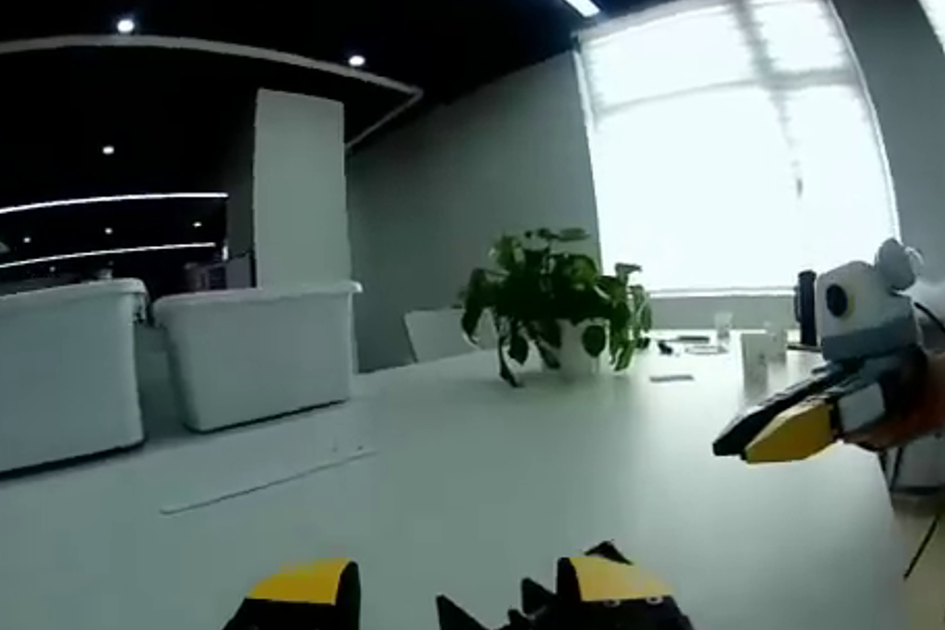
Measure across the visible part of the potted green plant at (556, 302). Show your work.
Actual span ~ 38.6 cm
Opposite edges: (463, 315), (644, 290)
Span in the image = sqrt((644 - 463)**2 + (315 - 290)**2) = 183 px
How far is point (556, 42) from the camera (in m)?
2.347
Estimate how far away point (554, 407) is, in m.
0.714
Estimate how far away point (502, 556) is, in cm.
29.8
